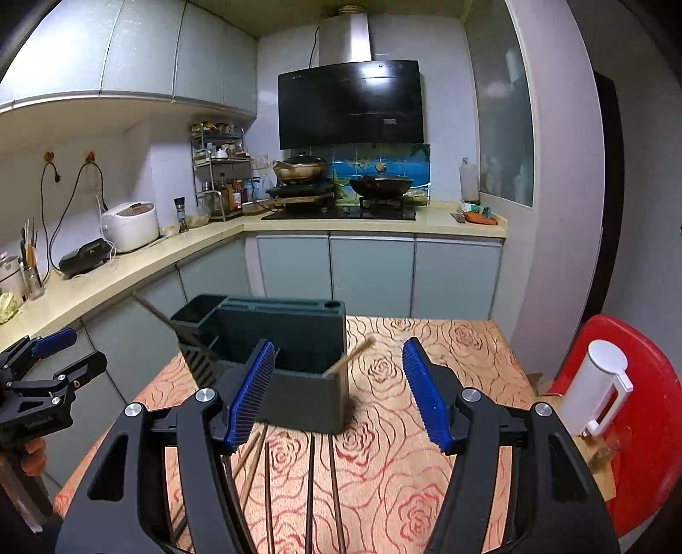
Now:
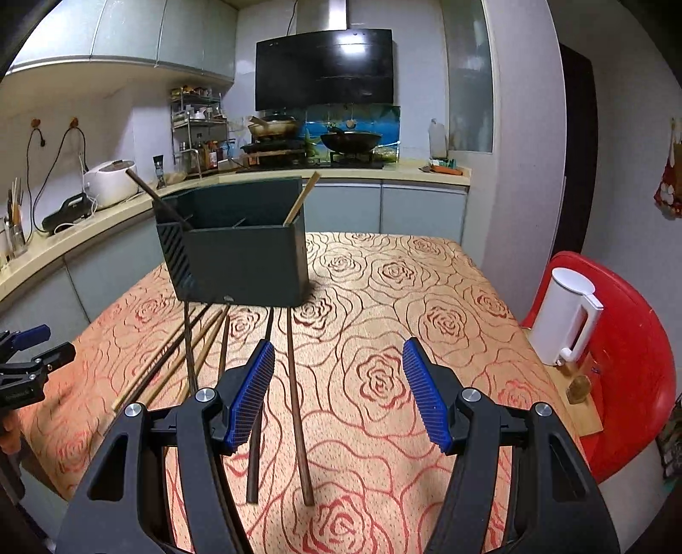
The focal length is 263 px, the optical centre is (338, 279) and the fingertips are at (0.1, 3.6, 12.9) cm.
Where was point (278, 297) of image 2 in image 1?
[318, 422]
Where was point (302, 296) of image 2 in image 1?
[343, 419]
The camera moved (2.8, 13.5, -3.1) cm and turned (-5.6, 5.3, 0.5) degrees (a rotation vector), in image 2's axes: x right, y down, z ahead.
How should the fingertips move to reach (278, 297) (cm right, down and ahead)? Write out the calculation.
Match in image 1: (318, 422)
Lens distortion: too large to triangulate
Estimated depth: about 34.1 cm
Right of the camera = (x - centre x) * depth / focal length = (278 - 338) * 34.1 / 263 = -7.8 cm
Down from the camera = (y - centre y) * depth / focal length = (297 - 279) * 34.1 / 263 = 2.3 cm
Offset = (right, down, depth) - fingertips = (-7.8, 2.3, 34.1) - (0.1, 3.6, 12.9) = (-7.9, -1.3, 21.2) cm
Would the fingertips close on that exact spot? no
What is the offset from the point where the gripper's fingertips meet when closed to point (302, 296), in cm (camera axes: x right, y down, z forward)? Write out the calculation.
Match in image 1: (343, 419)
Lens distortion: too large to triangulate
Estimated depth: about 35.4 cm
Right of the camera = (x - centre x) * depth / focal length = (302 - 338) * 35.4 / 263 = -4.8 cm
Down from the camera = (y - centre y) * depth / focal length = (296 - 279) * 35.4 / 263 = 2.3 cm
Offset = (right, down, depth) - fingertips = (-4.8, 2.3, 35.4) - (0.1, 3.6, 12.9) = (-4.9, -1.3, 22.5) cm
Would the fingertips close on that exact spot? no
